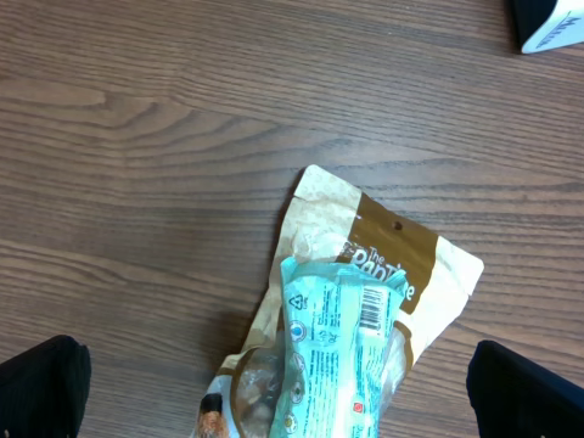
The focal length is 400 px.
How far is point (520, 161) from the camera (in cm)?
29.7
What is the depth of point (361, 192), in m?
0.280
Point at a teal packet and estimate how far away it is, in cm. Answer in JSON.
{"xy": [341, 304], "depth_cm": 24.3}
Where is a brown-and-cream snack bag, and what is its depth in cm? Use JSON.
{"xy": [338, 229], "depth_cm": 26.2}
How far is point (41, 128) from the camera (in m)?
0.297
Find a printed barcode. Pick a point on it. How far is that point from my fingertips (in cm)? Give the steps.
Where the fingertips would meet: pixel (267, 360), depth: about 9.5 cm
Printed barcode: pixel (374, 297), depth: about 24.4 cm
Forward = object depth - fingertip depth = 24.4 - 9.5 = 14.9 cm
Right of the fingertips: about 6.4 cm
Down from the fingertips: about 1.4 cm
Straight-line distance = sqrt(forward^2 + right^2 + down^2) = sqrt(14.9^2 + 6.4^2 + 1.4^2) = 16.3 cm
